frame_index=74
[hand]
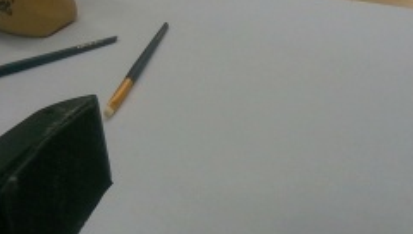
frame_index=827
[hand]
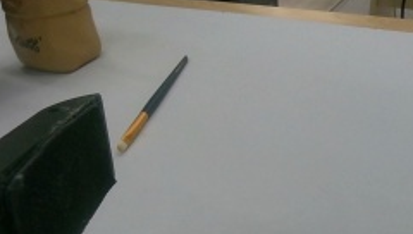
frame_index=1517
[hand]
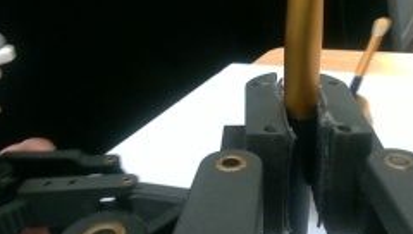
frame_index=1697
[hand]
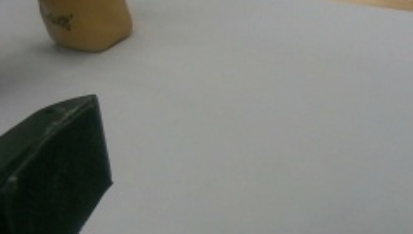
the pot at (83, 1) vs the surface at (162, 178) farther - the pot at (83, 1)
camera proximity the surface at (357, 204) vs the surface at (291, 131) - the surface at (357, 204)
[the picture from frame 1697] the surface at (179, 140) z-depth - 25.8 cm
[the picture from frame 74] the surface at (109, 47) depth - 37.0 cm
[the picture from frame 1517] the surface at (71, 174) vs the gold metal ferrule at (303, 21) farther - the surface at (71, 174)
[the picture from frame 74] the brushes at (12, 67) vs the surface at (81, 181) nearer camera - the surface at (81, 181)
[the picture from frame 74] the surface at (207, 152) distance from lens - 24.3 cm
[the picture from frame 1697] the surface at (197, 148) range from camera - 24.8 cm
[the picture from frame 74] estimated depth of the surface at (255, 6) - 42.3 cm
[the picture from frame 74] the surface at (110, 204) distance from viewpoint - 22.0 cm
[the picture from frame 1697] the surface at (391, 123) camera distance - 23.5 cm
